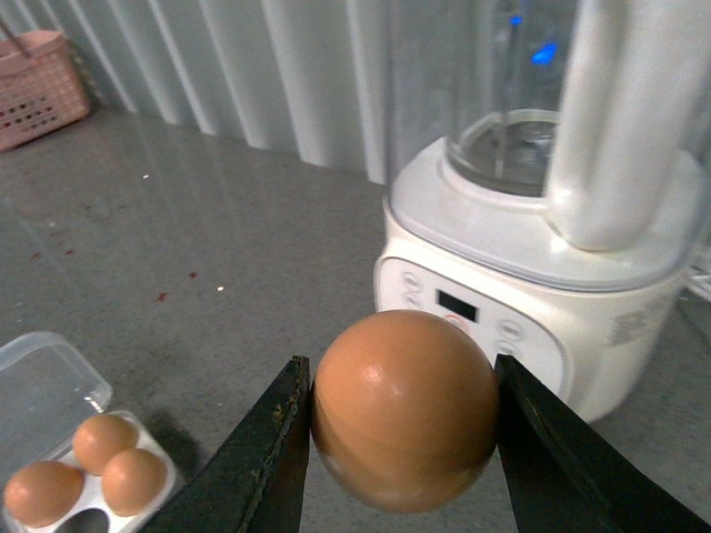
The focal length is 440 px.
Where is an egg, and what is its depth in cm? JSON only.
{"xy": [406, 396], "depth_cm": 8.2}
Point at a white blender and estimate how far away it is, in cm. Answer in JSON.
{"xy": [549, 189], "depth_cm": 24.8}
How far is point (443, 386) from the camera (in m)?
0.08
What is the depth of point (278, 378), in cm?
8.7
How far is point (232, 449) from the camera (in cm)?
6.8
